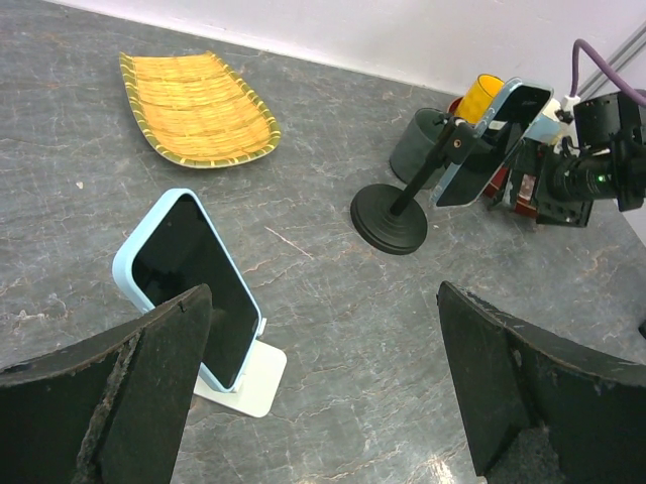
If only the left half of the picture were kept, would the phone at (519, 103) be cropped out?
Answer:
yes
If the phone were slid left in the camera's view with the gripper held still, would the two get closer?
Answer:
yes
